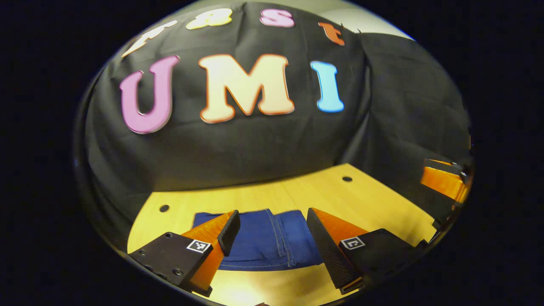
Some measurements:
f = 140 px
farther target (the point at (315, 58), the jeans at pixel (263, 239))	The point at (315, 58)
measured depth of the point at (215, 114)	30 cm
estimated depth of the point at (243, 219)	31 cm
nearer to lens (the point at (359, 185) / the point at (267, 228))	The point at (267, 228)
